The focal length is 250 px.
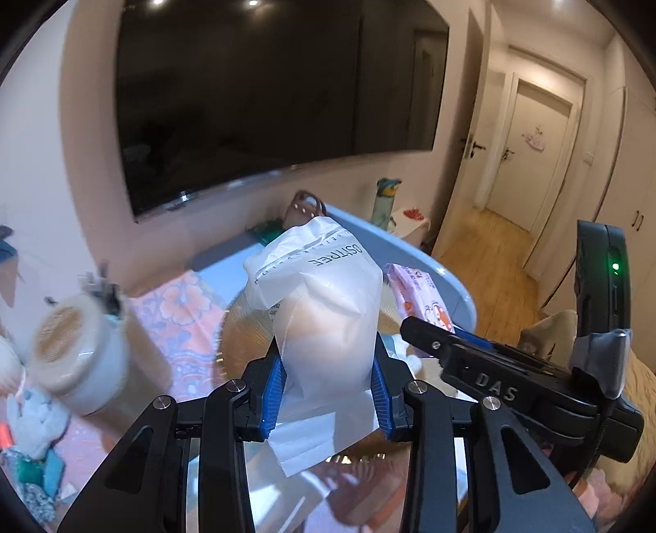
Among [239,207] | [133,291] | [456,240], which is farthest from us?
[456,240]

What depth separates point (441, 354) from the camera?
11.1 cm

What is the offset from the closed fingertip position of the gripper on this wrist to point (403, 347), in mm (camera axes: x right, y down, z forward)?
(99, 58, 164)

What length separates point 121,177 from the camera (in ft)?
0.879

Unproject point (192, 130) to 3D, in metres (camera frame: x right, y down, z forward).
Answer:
(-0.165, -0.178, 0.243)

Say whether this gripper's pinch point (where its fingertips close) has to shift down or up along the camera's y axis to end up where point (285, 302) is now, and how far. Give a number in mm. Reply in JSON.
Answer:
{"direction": "up", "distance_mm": 24}

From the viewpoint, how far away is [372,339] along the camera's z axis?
0.323 ft

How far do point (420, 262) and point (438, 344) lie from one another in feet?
0.963

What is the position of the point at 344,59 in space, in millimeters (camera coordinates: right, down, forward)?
(36, -393, 337)

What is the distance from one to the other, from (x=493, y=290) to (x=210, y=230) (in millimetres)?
2196

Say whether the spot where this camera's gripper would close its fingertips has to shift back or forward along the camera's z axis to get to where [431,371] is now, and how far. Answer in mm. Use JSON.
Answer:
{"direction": "forward", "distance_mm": 141}

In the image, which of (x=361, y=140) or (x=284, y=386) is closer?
(x=284, y=386)

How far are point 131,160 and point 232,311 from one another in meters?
0.217

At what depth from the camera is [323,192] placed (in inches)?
26.40

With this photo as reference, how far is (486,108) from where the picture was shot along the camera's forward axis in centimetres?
107.5

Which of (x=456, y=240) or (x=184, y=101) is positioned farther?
(x=456, y=240)

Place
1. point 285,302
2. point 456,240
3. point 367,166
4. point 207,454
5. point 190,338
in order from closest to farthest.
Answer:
point 207,454
point 285,302
point 190,338
point 367,166
point 456,240

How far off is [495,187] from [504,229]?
65.8 cm

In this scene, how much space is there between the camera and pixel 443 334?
12.0 cm

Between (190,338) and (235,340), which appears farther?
(190,338)

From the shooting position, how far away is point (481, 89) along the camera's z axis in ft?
3.090

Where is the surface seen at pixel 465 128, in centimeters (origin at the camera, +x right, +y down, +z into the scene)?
(89.2, -91.9, 121.3)

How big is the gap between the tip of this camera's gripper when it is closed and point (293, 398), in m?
0.036

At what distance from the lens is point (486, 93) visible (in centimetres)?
98.4

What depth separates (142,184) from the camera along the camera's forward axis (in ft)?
0.755

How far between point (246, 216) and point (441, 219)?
6.069 feet

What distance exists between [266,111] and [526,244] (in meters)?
3.675
